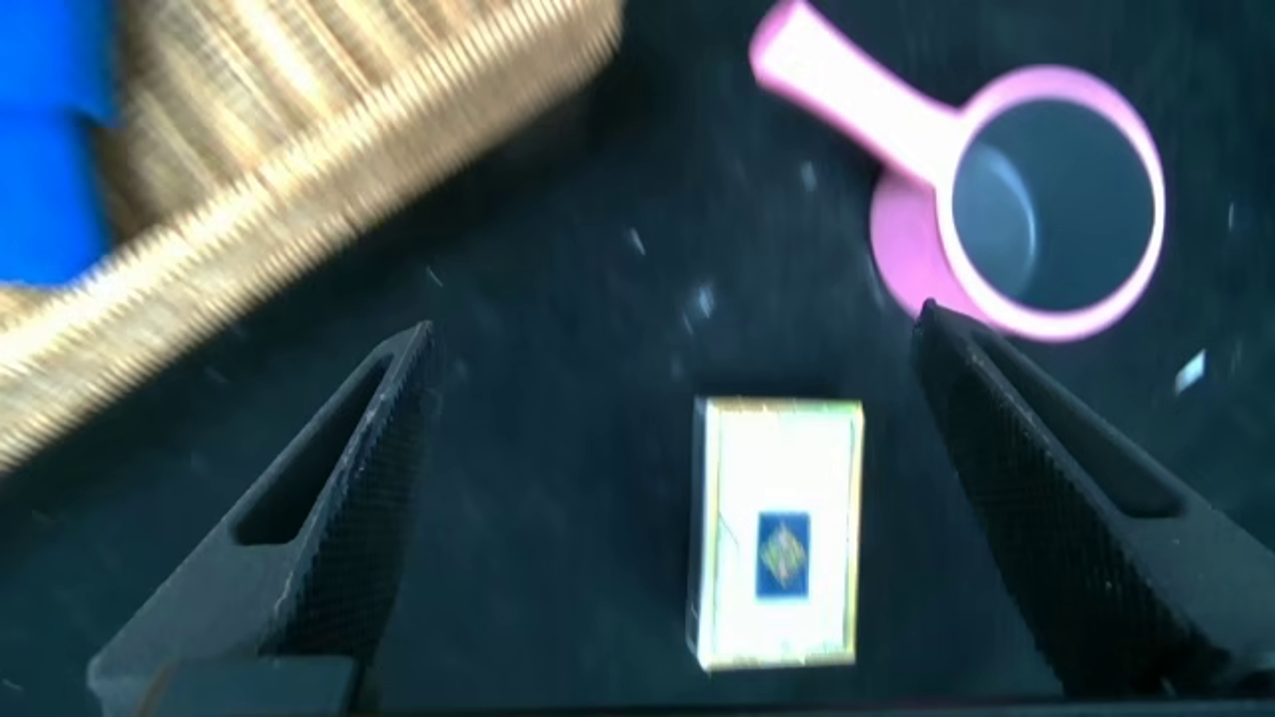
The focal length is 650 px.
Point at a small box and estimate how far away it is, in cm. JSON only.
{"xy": [777, 445], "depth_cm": 23.4}
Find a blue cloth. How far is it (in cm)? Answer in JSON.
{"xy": [54, 48], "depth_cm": 17.0}
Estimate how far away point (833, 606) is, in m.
0.237
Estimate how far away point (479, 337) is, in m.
0.234
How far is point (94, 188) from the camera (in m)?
0.184
